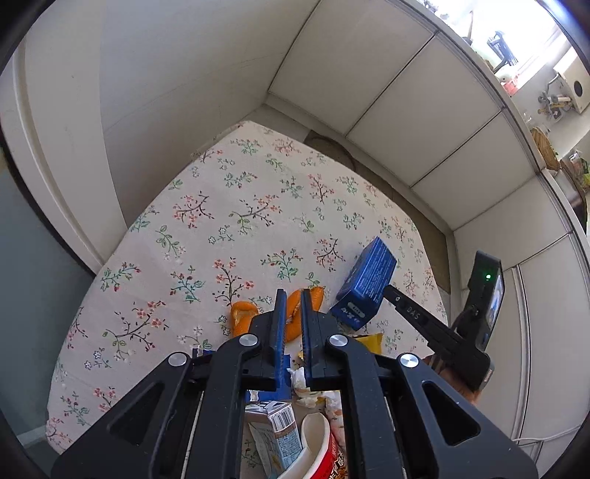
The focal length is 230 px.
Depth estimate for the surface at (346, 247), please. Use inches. Around 14.0 in
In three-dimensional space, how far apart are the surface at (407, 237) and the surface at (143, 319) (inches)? Around 19.3 in
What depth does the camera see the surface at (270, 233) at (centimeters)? Around 30.7 cm
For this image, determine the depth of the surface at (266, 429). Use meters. Around 0.160 m
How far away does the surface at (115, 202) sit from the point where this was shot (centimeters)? Around 19.2 cm
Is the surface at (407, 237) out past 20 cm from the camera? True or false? True
